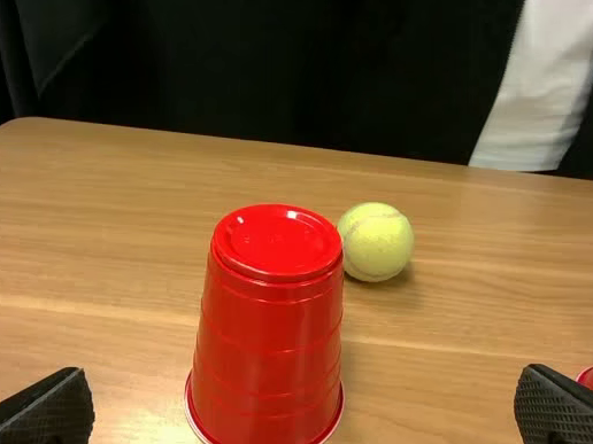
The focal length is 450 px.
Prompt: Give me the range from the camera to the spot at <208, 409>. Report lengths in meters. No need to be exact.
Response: 0.23

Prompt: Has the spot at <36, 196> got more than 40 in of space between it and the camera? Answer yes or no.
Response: No

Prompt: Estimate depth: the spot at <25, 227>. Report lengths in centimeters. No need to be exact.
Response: 39

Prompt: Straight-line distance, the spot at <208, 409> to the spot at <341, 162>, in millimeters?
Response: 408

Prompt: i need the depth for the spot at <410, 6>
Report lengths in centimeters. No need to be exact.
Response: 56

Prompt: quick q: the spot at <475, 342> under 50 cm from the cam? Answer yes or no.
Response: Yes

